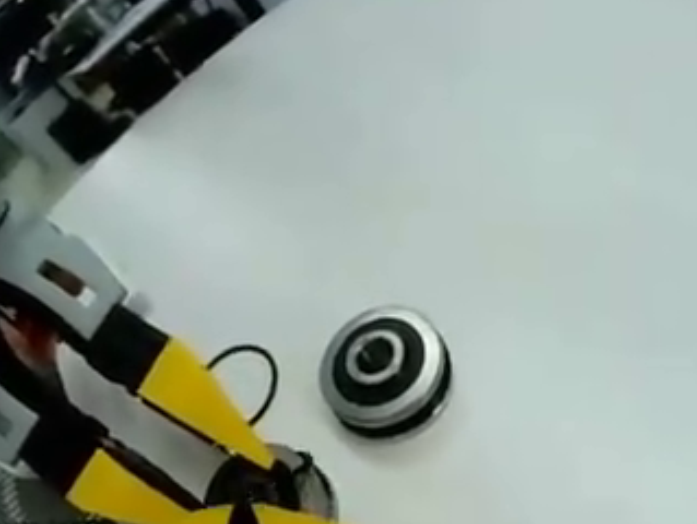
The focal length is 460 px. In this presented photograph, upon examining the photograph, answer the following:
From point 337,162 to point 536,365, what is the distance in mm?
165

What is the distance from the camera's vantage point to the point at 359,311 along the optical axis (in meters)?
0.184

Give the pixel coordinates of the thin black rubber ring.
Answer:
(243, 361)

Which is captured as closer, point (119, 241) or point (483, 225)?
point (483, 225)

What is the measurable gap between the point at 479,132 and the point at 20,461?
24.4 cm

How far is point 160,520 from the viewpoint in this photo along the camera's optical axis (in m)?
0.111

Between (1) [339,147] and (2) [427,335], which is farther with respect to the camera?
(1) [339,147]

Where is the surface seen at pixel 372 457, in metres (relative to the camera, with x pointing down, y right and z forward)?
(0.063, 0.010, 0.141)

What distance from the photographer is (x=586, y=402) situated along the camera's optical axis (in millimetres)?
123

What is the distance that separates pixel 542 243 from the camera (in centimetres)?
16.7

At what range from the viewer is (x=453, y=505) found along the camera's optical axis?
4.72 inches

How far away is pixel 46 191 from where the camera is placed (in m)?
3.141

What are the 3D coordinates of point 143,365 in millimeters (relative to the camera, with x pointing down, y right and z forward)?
(31, -60, 125)

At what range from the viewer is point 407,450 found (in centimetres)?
13.8

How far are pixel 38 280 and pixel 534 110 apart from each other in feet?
0.777

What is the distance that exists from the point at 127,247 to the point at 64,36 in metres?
3.535

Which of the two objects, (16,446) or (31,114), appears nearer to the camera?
(16,446)

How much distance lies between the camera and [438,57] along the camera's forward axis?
295mm
